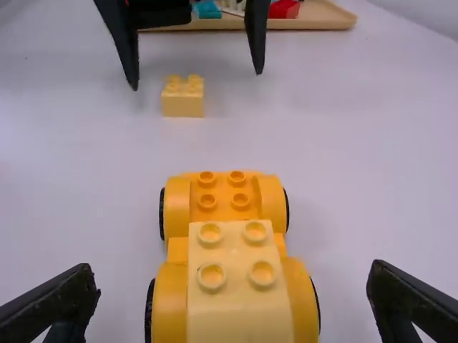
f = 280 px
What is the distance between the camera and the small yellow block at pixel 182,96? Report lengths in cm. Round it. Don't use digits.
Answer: twenty-two centimetres
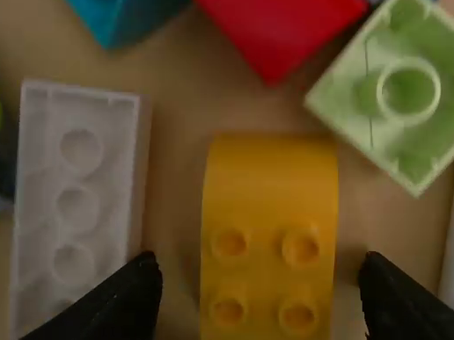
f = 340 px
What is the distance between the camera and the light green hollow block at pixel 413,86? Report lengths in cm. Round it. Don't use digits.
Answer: eight centimetres
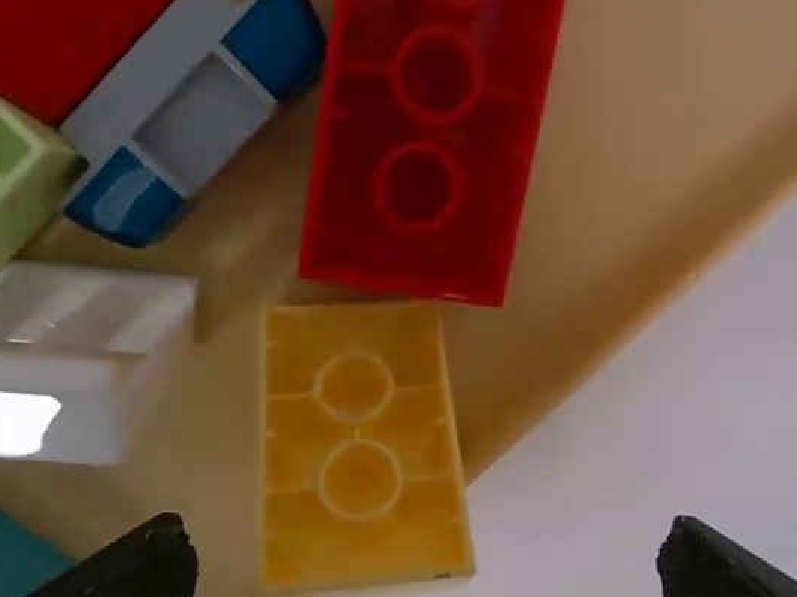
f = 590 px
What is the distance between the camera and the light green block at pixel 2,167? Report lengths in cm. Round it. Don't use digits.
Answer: eight centimetres
